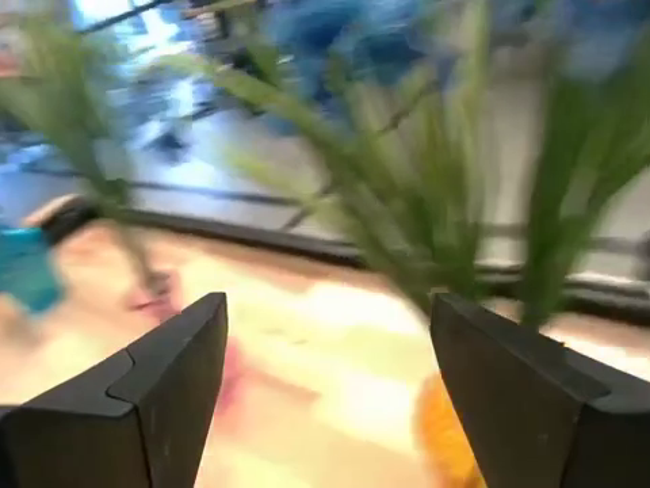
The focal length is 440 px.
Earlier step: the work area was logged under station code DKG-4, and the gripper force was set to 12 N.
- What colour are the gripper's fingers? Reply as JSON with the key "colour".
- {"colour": "black"}
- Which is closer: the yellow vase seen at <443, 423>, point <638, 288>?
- That would be the yellow vase seen at <443, 423>.
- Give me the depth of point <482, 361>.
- Depth: 8.6 centimetres.
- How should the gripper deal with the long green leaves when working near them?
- Move slowly and avoid pinching or bending the leaves.
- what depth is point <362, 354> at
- I'd estimate 33.5 centimetres.
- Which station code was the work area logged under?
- Station code DKG-4
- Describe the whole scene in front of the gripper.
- The view is blurry, with two dark gripper fingers at the bottom reaching over a pale tabletop with a dark edge. Long green leaves rise across the middle and on the left, and there are pink, teal and orange-yellow objects around them. Beyond the table is a light floor with blurred blue shapes in the background.
